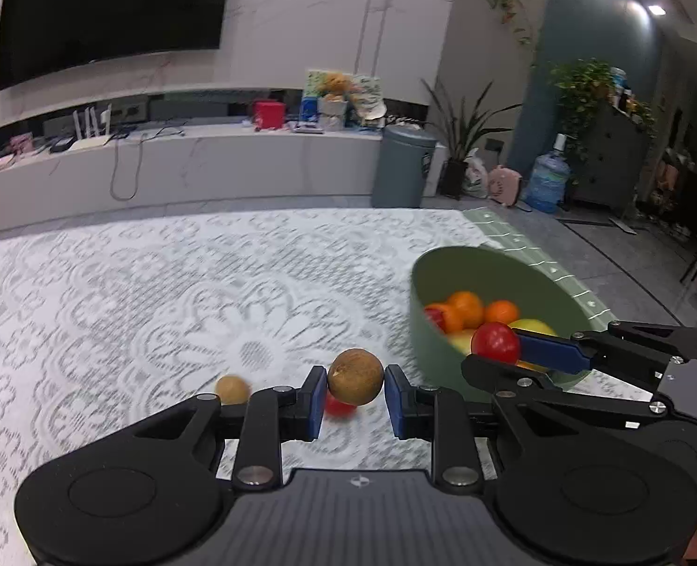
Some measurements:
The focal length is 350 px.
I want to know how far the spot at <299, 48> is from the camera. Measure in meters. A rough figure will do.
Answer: 1.4 m
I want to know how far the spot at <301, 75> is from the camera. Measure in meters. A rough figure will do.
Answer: 1.5 m
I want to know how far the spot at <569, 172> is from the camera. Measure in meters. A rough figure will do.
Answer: 2.0 m
